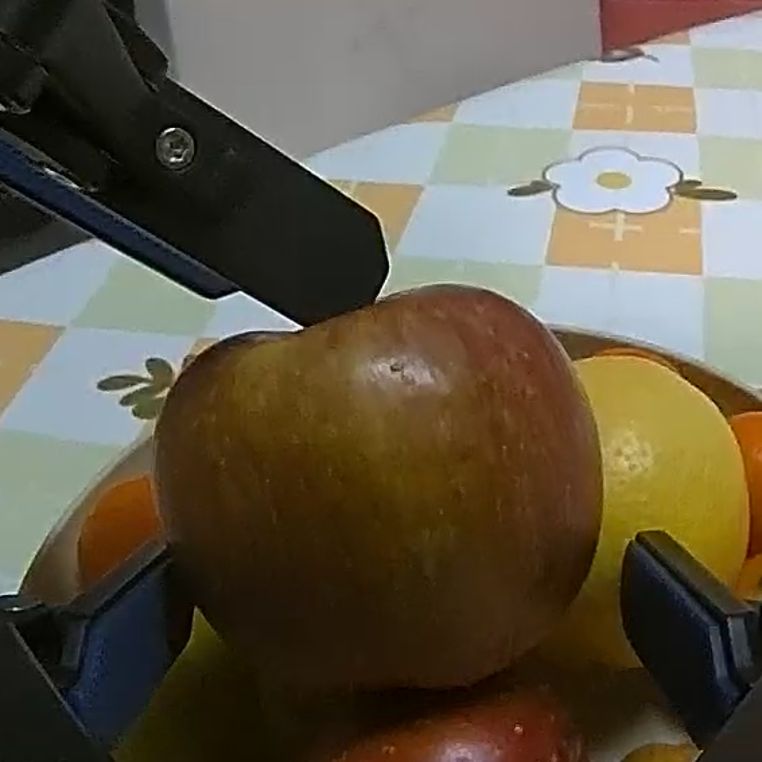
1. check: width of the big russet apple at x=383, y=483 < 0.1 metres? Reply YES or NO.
YES
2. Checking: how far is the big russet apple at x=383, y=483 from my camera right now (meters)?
0.112 metres
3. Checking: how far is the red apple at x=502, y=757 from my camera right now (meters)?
0.124 metres
